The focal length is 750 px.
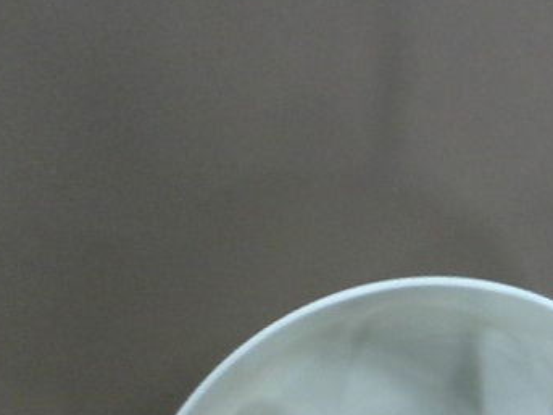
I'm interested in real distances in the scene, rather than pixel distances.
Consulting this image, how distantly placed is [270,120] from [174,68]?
0.090ft

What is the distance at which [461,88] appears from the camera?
189 millimetres

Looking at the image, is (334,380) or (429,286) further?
(334,380)

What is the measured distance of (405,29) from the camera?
0.623 ft

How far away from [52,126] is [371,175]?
0.267ft

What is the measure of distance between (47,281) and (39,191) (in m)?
0.023

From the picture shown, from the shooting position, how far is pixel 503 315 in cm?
16.1

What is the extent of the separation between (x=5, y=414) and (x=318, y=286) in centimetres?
8.3

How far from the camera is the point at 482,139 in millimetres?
189

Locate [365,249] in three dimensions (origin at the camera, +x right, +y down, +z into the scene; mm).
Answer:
(23, 11, 191)

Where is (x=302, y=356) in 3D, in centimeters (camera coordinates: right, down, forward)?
(0.7, 3.7, 18.8)

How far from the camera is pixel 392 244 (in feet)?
0.624

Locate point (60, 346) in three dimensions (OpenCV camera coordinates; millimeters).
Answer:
(-53, 34, 196)

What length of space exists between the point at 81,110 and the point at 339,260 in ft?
0.247

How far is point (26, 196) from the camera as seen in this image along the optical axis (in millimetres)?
197

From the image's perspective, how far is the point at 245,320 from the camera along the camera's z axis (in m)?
0.193

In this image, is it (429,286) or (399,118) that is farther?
(399,118)

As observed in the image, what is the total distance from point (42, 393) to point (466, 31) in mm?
141

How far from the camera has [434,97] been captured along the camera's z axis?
18.9 cm

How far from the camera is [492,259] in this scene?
0.189m
